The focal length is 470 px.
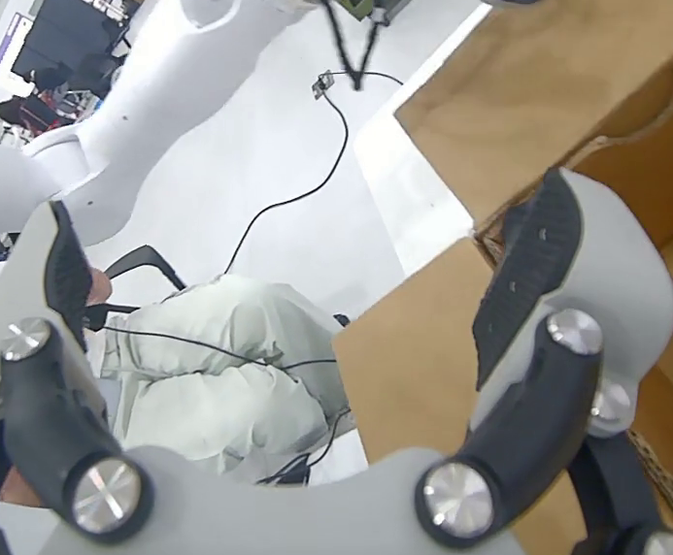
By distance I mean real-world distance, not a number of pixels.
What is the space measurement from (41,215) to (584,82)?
284mm

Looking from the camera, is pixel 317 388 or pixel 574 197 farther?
pixel 317 388

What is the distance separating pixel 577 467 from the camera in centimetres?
8.5

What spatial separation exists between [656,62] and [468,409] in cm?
21.0

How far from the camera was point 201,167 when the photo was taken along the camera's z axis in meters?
2.681

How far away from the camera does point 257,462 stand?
0.919 meters

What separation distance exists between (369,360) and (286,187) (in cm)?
173.1

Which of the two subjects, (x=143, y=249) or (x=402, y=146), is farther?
(x=143, y=249)

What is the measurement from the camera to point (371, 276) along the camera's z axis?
4.861 feet

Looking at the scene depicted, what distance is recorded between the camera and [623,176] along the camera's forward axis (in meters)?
0.278

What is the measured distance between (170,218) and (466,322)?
8.884 ft

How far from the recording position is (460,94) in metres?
0.323

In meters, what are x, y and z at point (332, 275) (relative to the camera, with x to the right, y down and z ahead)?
(-0.027, -0.005, 1.599)

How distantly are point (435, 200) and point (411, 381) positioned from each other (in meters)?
0.310

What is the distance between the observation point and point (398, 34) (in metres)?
1.775

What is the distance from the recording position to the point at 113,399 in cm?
98.2

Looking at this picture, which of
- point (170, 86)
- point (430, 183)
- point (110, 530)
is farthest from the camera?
point (430, 183)

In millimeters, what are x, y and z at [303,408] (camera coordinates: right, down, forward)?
(-72, 254, 961)

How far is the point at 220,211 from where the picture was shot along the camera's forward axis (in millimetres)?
2307

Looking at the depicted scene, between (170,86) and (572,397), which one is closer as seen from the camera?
(572,397)

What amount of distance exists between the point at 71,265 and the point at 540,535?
0.728 feet

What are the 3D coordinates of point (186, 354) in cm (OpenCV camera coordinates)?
(-31.9, 16.2, 98.7)

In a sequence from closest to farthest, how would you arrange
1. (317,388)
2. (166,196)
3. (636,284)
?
(636,284) < (317,388) < (166,196)
